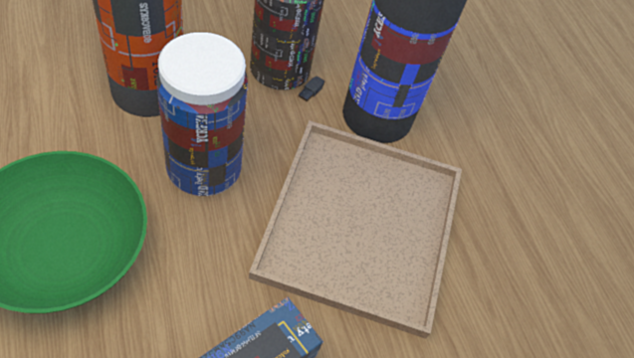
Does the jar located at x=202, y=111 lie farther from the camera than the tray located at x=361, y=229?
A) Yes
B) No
B
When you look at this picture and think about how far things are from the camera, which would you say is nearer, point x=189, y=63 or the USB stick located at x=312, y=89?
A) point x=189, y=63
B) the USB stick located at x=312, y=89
A
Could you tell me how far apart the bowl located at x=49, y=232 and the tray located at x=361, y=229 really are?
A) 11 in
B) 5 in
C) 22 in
A
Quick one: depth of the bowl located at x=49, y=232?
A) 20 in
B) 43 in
A
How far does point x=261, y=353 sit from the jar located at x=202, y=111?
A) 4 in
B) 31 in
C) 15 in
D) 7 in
D
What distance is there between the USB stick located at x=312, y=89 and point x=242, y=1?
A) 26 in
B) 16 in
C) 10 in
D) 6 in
D
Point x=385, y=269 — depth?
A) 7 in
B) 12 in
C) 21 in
C
